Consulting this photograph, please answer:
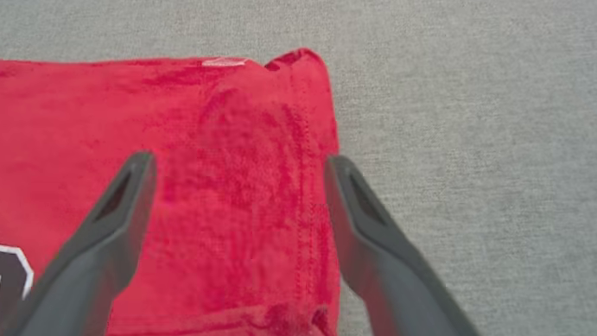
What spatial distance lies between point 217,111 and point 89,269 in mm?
150

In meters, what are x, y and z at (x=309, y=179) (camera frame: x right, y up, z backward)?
(0.004, -0.005, -0.191)

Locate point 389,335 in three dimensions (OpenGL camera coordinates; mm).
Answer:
(14, -27, -75)

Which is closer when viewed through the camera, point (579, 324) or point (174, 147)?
point (579, 324)

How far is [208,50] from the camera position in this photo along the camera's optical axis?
26.0cm

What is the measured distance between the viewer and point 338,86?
0.791ft

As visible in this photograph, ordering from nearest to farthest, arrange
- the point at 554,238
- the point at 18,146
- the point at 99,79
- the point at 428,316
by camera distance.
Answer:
the point at 428,316
the point at 554,238
the point at 18,146
the point at 99,79

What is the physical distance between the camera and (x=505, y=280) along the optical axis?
19.0 centimetres

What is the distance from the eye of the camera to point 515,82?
24.1 cm

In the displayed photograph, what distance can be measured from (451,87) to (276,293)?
145 millimetres

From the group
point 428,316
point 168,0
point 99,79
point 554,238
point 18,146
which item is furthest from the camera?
point 168,0

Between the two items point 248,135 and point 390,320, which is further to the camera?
point 248,135

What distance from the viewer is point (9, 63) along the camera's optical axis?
25.0cm

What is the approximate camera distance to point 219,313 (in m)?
0.174

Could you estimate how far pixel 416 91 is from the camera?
0.782ft

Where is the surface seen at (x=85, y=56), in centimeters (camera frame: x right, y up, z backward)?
(-14.4, 7.5, -26.3)

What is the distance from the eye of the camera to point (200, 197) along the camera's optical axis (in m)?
0.201

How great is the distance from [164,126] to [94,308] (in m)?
0.169

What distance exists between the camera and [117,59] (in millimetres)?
261

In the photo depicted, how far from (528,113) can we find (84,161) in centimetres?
23.1

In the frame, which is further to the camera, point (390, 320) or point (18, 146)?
point (18, 146)

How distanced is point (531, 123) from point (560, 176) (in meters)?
0.030

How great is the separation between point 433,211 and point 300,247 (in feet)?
0.213
